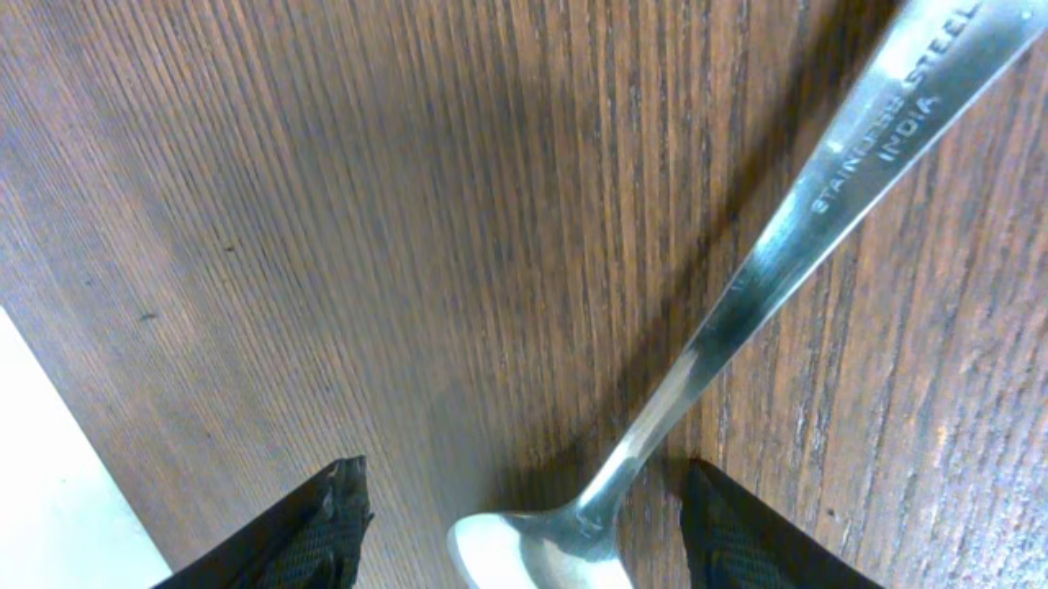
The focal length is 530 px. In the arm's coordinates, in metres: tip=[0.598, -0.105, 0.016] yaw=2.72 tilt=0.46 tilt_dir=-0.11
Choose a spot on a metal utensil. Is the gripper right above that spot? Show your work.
Metal utensil: at (955, 41)
Going straight down, the gripper lands at: (550, 431)
Offset right in the picture ≈ 0.042 m
Offset up in the picture ≈ 0.073 m
Picture right, in the arm's axes = (cos(yaw), sin(yaw)) = (cos(2.72), sin(2.72)) = (-0.912, 0.409)
Picture up, in the arm's axes = (-sin(yaw), cos(yaw)) = (-0.409, -0.912)
Move = offset right × picture right + offset up × picture up = 0.042 × (-0.912, 0.409) + 0.073 × (-0.409, -0.912) = (-0.068, -0.049) m
Target = tip + move = (0.598, -0.105) + (-0.068, -0.049) = (0.530, -0.154) m
Distance to move = √((-0.068)² + (-0.049)²) = 0.084 m
Lined up (within 0.02 m)? 0.084 ≥ 0.02, so no
